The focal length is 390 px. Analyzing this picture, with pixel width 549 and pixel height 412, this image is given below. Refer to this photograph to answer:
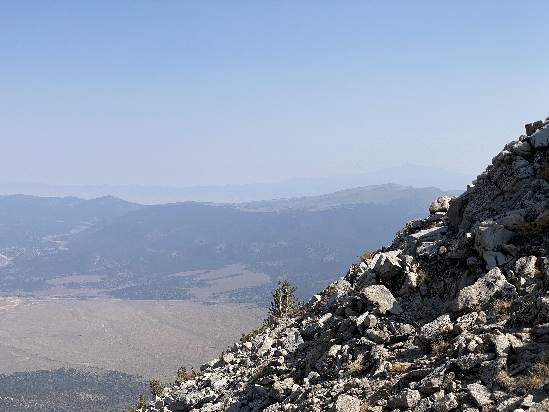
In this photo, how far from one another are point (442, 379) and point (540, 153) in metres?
13.3

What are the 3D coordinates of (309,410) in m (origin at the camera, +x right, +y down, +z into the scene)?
(1.13, 6.61, 12.80)

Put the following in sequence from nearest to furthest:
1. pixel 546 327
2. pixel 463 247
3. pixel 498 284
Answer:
pixel 546 327 → pixel 498 284 → pixel 463 247

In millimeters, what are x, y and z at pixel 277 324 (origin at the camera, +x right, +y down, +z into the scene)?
(198, 9316, 31031)

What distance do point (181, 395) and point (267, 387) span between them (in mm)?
8496

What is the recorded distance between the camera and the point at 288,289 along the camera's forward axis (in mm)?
49219

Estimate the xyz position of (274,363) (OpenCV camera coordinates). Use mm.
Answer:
(-3, 7472, 18781)

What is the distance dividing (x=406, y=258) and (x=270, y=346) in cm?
1003

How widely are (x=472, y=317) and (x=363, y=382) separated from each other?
4.11 metres

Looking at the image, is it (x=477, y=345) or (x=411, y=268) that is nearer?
(x=477, y=345)

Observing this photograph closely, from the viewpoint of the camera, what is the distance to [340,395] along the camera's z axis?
11977mm

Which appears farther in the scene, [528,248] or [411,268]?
[411,268]

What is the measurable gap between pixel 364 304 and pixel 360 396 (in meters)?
5.40

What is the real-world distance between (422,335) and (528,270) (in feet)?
13.5

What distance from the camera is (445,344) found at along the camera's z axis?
12227mm

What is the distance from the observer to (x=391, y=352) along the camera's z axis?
13617 millimetres

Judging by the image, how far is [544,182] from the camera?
16.5 meters

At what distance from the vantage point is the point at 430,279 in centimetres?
1636

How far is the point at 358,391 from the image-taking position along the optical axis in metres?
12.4

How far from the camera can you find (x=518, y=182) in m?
18.0

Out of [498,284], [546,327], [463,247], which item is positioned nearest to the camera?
[546,327]

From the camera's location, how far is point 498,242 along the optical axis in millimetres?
14883
